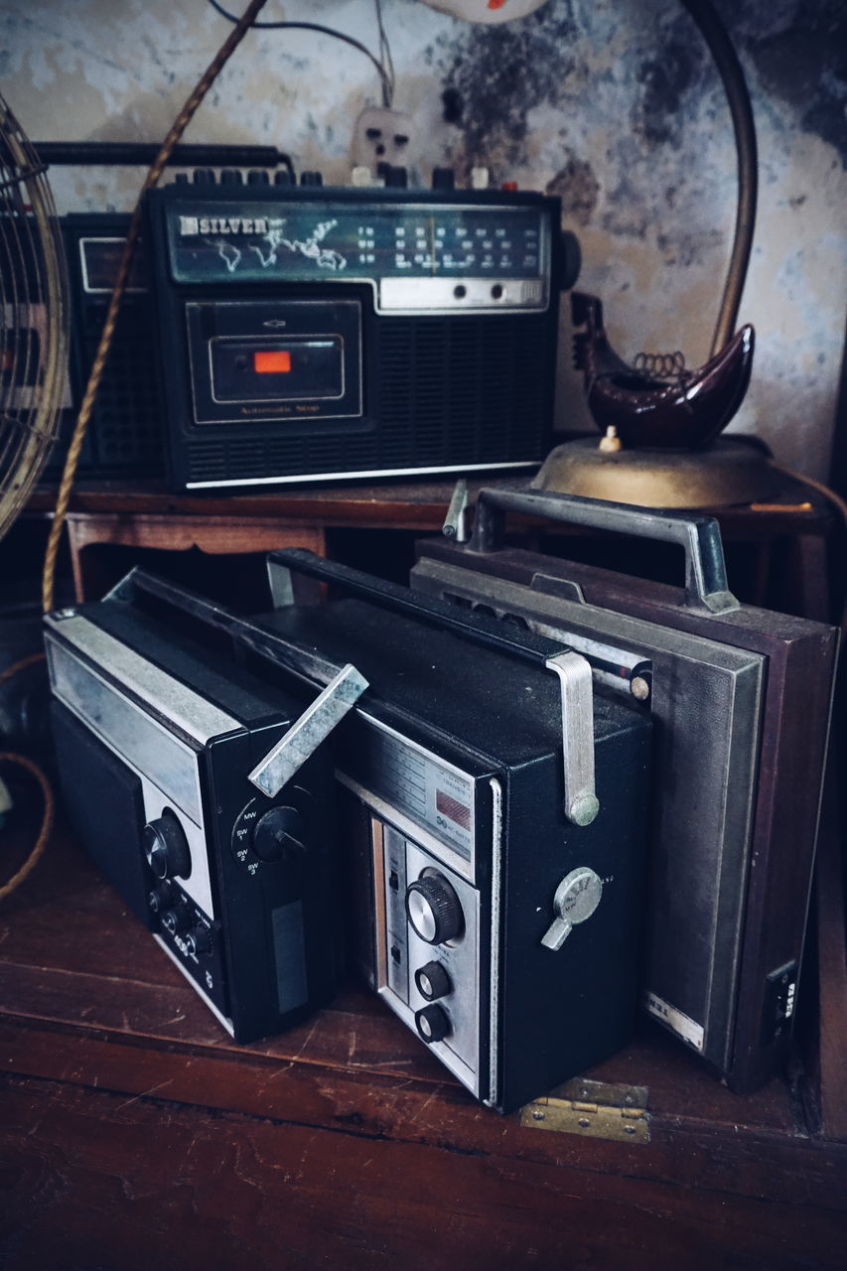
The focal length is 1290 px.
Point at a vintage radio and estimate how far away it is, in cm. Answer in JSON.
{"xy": [702, 754], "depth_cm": 66.1}
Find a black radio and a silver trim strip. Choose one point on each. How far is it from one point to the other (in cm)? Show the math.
Black radio: pixel (476, 825), depth ≈ 63.2 cm
Silver trim strip: pixel (365, 475), depth ≈ 96.4 cm
Difference in the image plane ≈ 22.4 cm
Depth difference = 96.4 - 63.2 = 33.2 cm
Total distance = √(difference in the image plane² + depth difference²) = √(22.4² + 33.2²) = 40.0 cm
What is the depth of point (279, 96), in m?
1.16
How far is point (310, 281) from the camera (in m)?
0.91
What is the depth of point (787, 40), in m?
1.06
